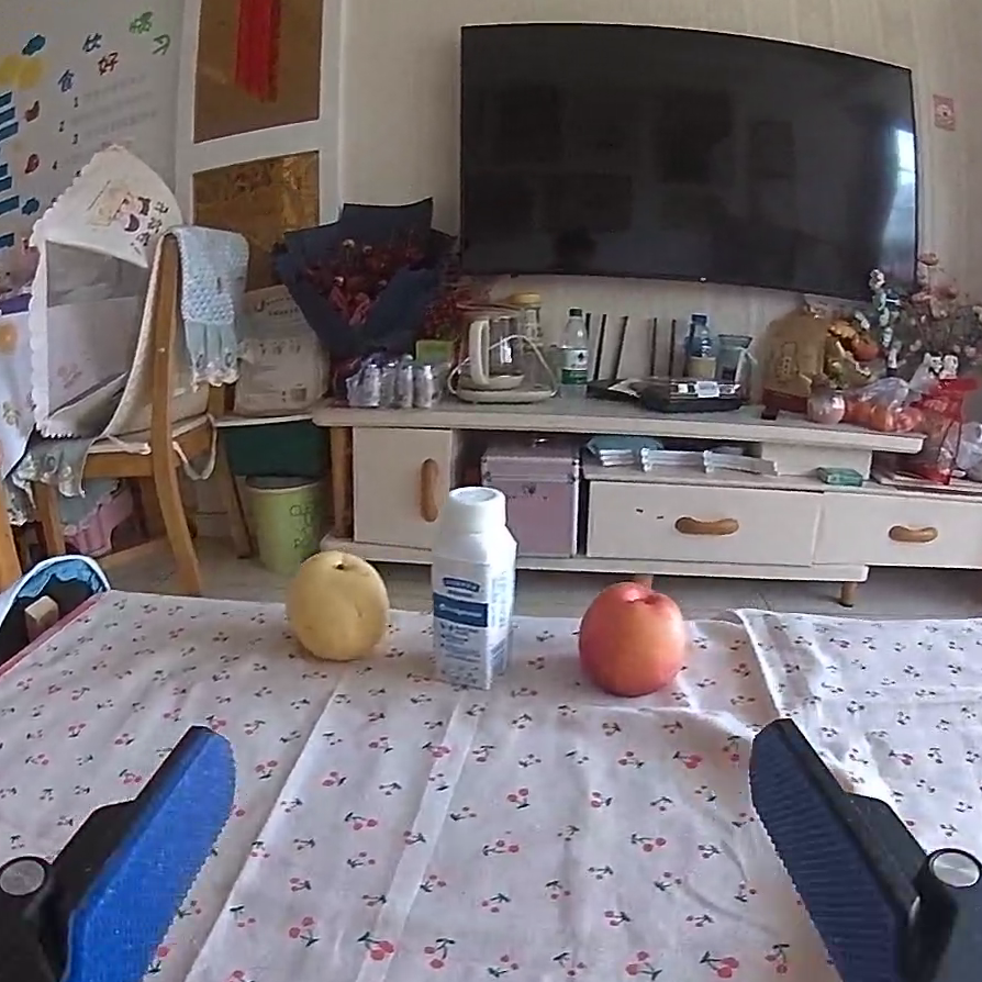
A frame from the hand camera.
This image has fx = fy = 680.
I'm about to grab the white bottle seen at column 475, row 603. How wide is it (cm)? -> It measures about 6 cm.
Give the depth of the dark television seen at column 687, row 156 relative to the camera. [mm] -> It's 1446 mm away.
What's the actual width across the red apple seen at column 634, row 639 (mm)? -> Somewhere near 76 mm.
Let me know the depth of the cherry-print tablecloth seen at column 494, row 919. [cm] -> 28 cm.
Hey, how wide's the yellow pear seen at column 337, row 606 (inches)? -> Roughly 3 in.
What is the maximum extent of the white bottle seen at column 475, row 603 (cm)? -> Best guess, 14 cm.
